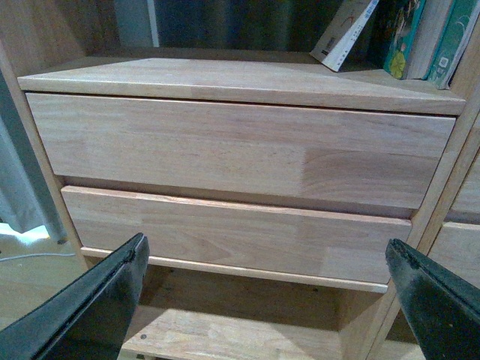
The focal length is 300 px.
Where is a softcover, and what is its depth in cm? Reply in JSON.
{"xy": [344, 36], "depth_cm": 44.5}
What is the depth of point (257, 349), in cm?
72.6
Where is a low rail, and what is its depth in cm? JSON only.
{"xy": [226, 330], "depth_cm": 76.7}
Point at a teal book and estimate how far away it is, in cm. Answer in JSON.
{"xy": [409, 38], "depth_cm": 38.4}
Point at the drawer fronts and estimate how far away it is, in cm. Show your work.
Position in the image: (233, 150)
Opposite edges: (43, 142), (435, 168)
Span in pixels = √((435 − 43)² + (168 − 142)²) = 393 px
Physical span ≈ 55.7 cm
Depth = focal length × physical span / span in pixels = 300 × 55.7 / 393 = 42.5 cm
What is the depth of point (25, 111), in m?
0.43
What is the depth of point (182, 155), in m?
0.42
